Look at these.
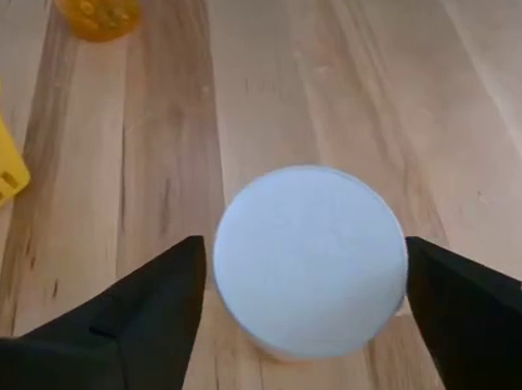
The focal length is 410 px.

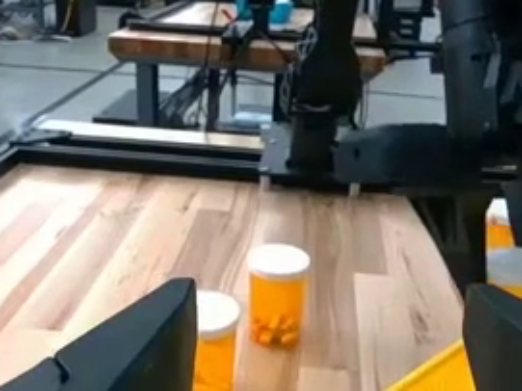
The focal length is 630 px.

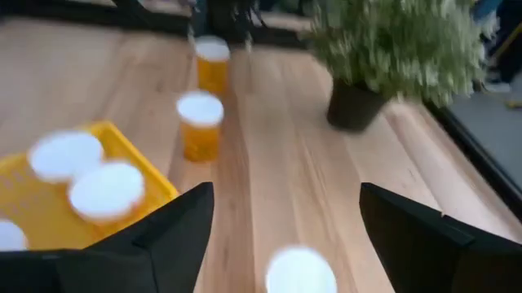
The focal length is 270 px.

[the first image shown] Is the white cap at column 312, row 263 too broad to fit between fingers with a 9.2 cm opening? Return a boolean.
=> False
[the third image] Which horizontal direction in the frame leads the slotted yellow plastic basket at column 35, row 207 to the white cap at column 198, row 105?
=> Right
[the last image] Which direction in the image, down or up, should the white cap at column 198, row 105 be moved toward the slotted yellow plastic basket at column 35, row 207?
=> Down
